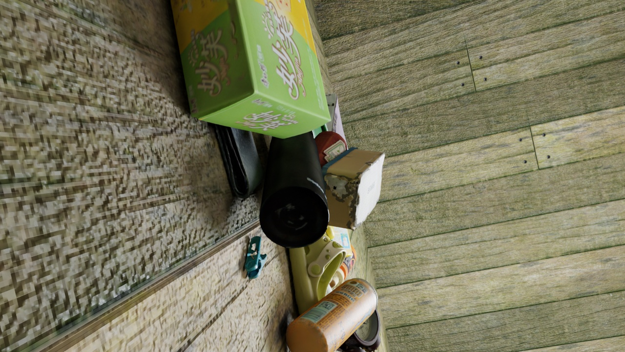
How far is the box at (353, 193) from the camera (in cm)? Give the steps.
Endpoints: (353, 147), (353, 229)
Physical size ≈ 12.1 cm
Apparent size = 229 − 147 = 82 px
Focal length ≈ 450 px
Distance from the camera = focal length × physical size / apparent size = 450 × 12.1 / 82 = 66.4 cm
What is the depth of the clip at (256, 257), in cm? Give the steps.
Endpoints: (260, 236), (249, 279)
Physical size ≈ 4.5 cm
Apparent size = √((260 − 249)² + (279 − 236)²) = 44 px
Distance from the camera = focal length × physical size / apparent size = 450 × 4.5 / 44 = 46.0 cm
